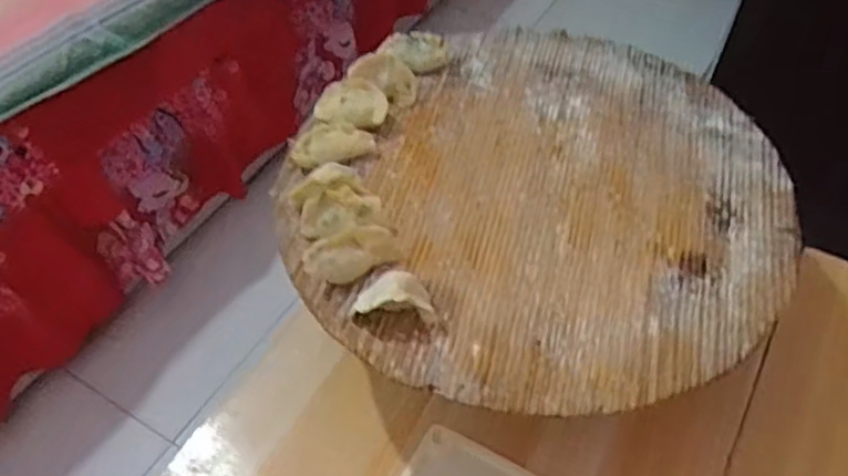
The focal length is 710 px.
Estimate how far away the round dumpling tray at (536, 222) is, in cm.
50.9
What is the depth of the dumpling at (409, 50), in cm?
59.6
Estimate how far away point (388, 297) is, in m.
0.428
